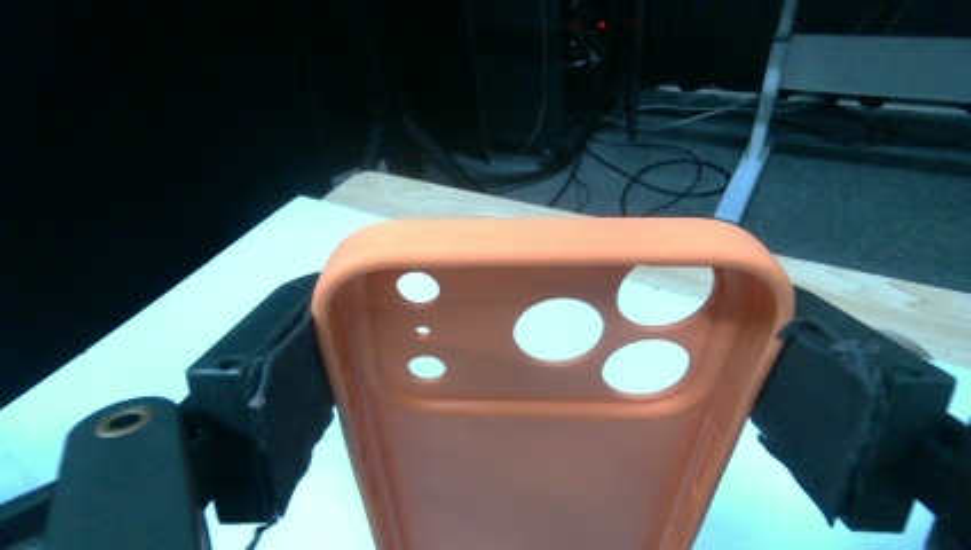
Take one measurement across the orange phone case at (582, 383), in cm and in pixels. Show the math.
Physical size ≈ 7.1 cm
Opposite edges: (333, 383), (761, 383)
Apparent size = 761 - 333 = 428 px
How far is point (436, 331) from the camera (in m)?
0.087
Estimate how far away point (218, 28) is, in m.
1.038
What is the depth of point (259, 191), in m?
1.241
